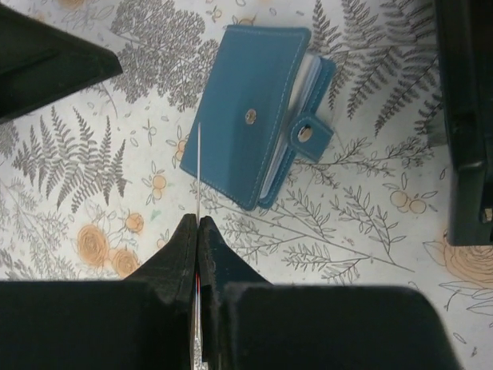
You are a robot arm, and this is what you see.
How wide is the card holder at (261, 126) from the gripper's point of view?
approximately 0.08 m

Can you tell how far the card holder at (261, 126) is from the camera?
approximately 0.19 m

